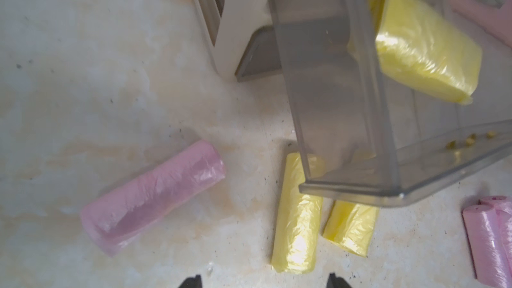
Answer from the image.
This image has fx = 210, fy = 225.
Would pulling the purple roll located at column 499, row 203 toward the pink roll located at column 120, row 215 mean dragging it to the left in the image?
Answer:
yes
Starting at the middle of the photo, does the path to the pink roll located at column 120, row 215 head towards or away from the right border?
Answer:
away from
